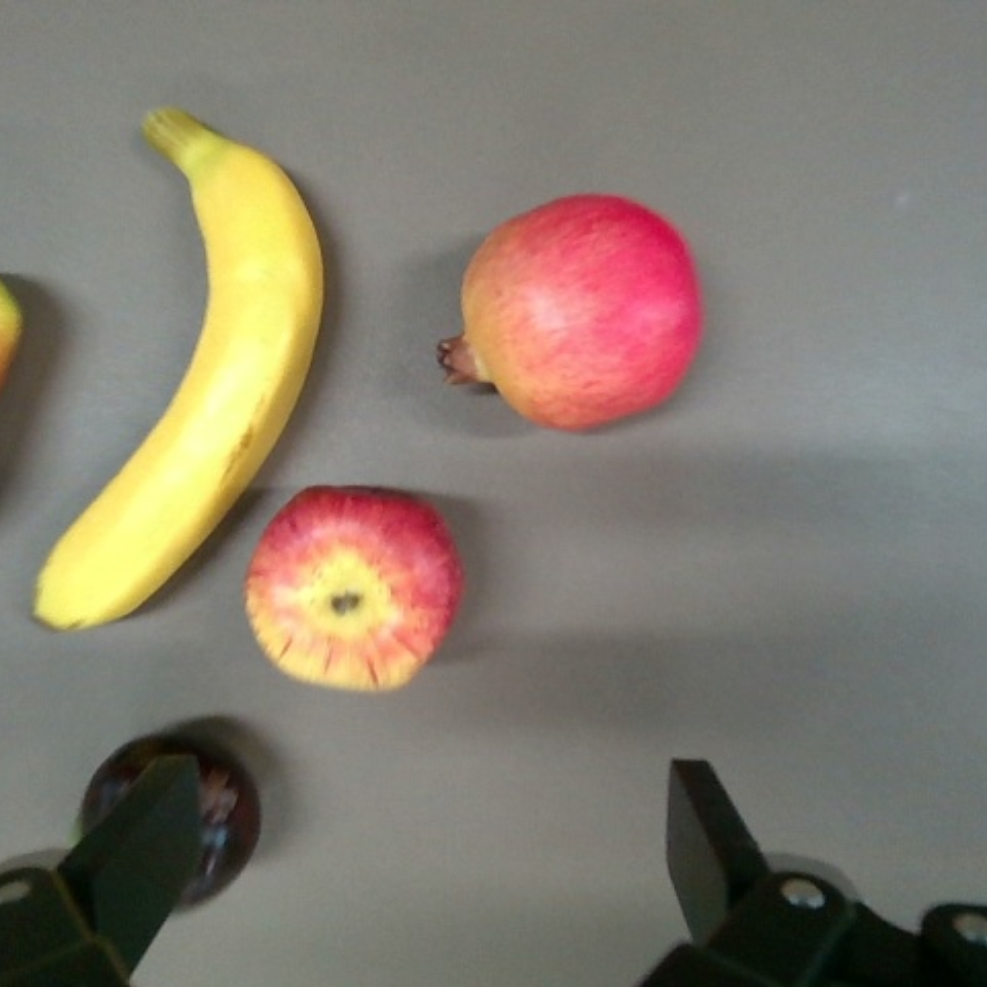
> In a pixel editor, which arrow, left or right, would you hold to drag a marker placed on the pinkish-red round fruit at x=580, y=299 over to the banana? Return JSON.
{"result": "left"}
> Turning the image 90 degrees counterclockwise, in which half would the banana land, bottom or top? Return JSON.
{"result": "bottom"}
